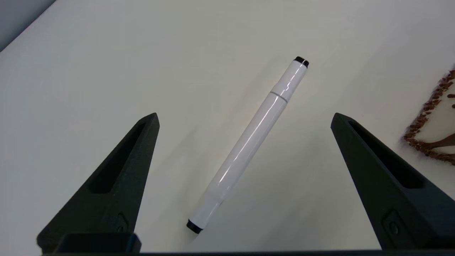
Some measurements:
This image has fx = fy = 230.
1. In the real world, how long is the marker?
Roughly 0.154 meters.
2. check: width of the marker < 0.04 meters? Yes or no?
Yes.
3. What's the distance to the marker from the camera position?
Roughly 0.176 meters.
